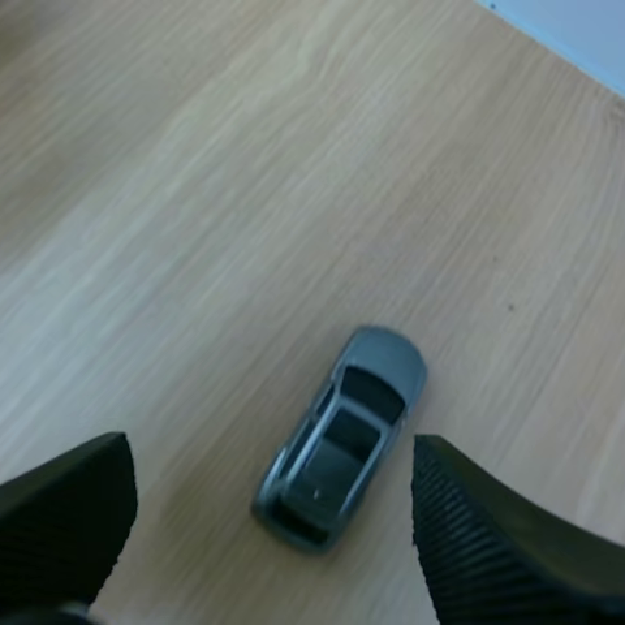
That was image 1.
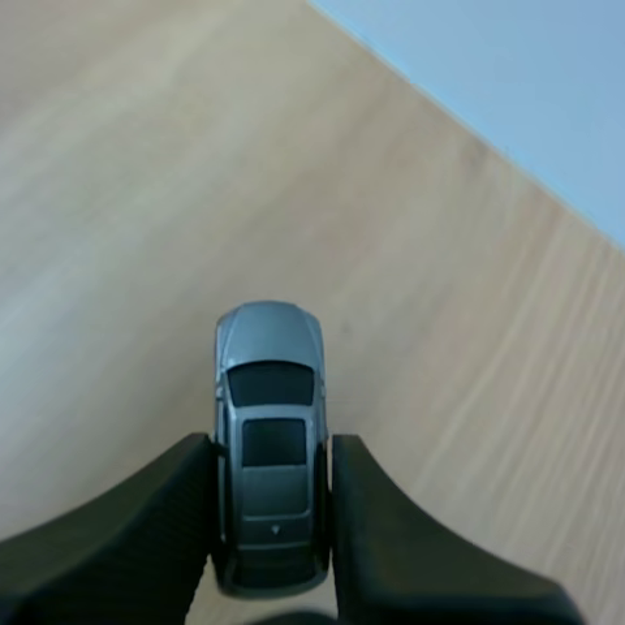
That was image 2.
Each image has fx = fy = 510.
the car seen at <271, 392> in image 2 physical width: 1 inch.
